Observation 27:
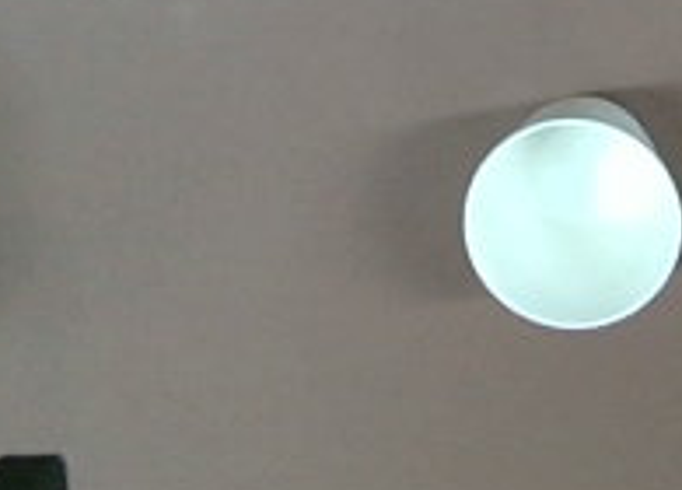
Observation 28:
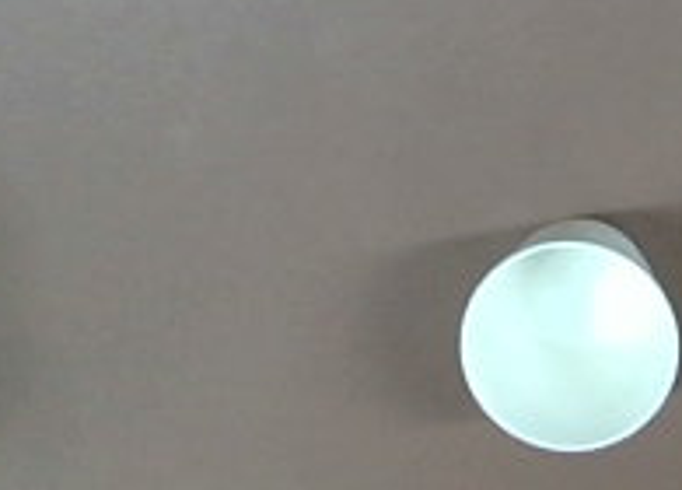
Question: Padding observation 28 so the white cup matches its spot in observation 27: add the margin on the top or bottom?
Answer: bottom

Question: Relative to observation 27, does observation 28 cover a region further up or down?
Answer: up

